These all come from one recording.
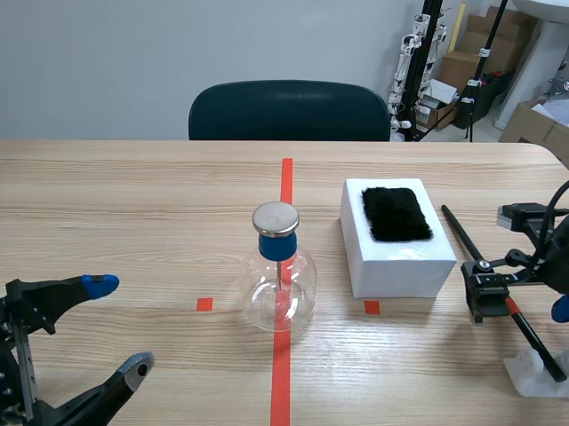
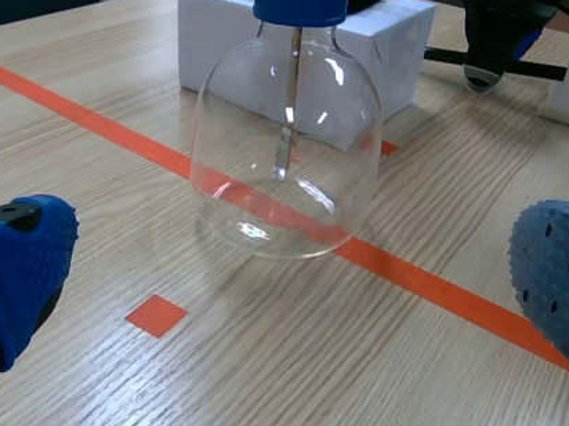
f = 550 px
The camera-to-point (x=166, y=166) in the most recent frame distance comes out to 33.5 cm.
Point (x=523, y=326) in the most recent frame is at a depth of 25.6 cm.
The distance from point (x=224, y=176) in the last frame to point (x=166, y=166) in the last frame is 10.5 cm.
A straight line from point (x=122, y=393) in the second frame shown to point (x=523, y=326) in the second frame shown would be 18.1 cm long.
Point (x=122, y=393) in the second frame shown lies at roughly 19.8 cm from the camera.
